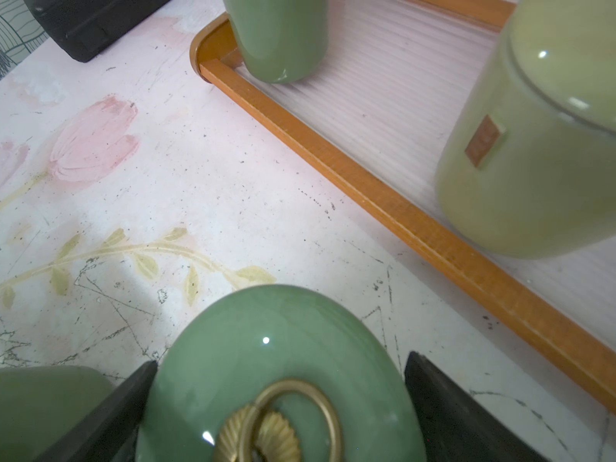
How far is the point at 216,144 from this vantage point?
221 mm

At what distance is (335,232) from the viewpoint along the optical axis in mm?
180

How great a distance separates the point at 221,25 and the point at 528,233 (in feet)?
0.849

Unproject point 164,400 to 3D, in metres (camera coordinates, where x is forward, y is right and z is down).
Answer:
(0.069, -0.040, 0.044)

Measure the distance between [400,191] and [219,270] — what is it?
0.134m

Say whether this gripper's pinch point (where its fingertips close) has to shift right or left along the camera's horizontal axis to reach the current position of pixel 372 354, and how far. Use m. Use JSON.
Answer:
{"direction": "right", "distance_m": 0.027}

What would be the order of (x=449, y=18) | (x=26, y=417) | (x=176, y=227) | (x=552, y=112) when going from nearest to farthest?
(x=552, y=112) < (x=26, y=417) < (x=176, y=227) < (x=449, y=18)

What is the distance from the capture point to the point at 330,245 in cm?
17.7

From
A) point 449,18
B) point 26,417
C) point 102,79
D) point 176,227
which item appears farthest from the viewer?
point 102,79

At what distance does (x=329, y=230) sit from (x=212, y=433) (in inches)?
5.20

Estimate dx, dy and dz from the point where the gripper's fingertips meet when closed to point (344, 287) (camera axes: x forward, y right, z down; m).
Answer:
(0.071, 0.032, -0.016)

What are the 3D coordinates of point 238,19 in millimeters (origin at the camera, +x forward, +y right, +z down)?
(176, -50, -140)

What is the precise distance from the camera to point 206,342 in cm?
7.3

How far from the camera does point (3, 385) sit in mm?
107

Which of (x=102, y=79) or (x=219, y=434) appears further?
(x=102, y=79)

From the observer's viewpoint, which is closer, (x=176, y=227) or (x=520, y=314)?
(x=520, y=314)

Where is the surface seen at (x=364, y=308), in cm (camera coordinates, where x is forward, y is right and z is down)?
(16.0, 3.3, 4.3)

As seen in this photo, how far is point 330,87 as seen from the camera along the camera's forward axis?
0.721ft

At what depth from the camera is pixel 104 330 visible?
0.172 m

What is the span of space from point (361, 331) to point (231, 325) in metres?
0.038

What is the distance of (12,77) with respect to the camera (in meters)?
0.313

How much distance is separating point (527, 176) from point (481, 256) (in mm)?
54

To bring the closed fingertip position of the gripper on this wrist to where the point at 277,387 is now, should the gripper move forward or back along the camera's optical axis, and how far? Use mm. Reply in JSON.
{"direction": "back", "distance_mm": 32}

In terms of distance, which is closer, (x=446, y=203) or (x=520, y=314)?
(x=520, y=314)

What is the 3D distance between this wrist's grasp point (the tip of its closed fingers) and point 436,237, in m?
0.105

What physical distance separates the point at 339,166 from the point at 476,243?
8.8cm

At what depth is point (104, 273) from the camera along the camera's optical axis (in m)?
0.188
